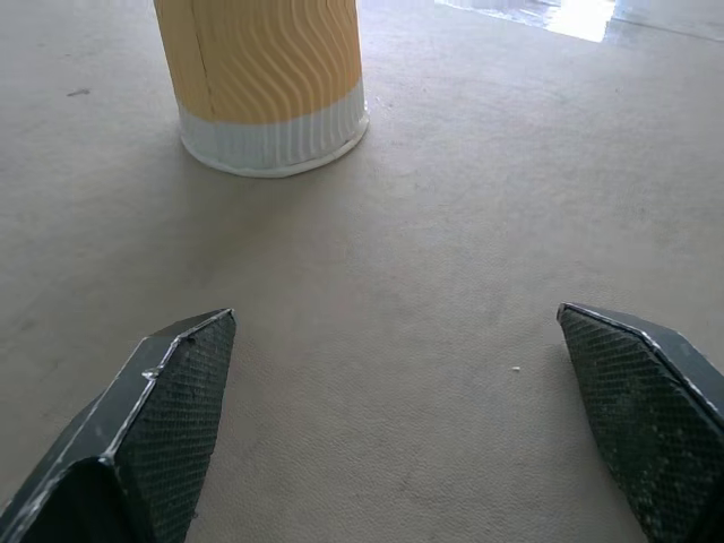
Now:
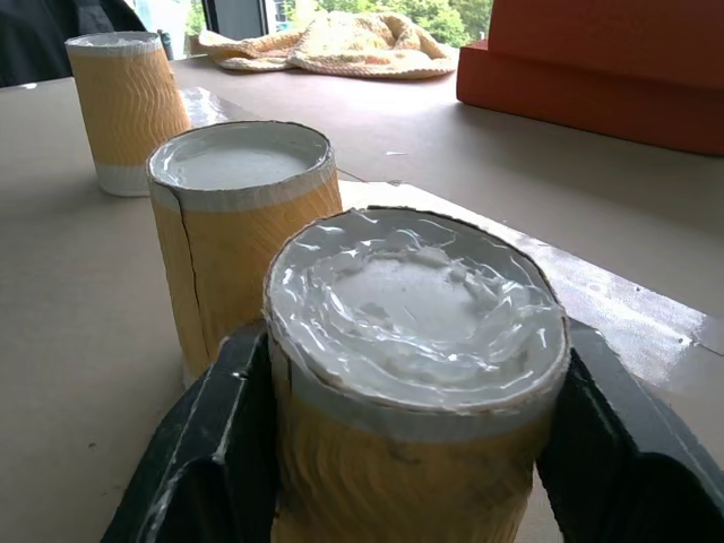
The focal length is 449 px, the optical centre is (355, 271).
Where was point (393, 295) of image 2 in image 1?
out of view
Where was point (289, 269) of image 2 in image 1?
out of view
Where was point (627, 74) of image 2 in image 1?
out of view
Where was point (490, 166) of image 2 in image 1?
out of view
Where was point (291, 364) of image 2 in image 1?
on the gripper
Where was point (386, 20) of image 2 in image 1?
out of view
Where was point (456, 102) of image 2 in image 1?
out of view
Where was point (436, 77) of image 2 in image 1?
out of view
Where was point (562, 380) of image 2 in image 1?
on the gripper
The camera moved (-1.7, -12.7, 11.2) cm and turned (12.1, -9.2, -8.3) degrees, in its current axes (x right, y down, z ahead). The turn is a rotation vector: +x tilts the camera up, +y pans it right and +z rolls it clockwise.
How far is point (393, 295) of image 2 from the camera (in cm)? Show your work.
Same point in image 1: out of view, so can't triangulate
Depth by eye ≈ 7.7 cm
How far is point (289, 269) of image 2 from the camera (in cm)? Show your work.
Same point in image 1: out of view, so can't triangulate
Depth by eye ≈ 7.9 cm
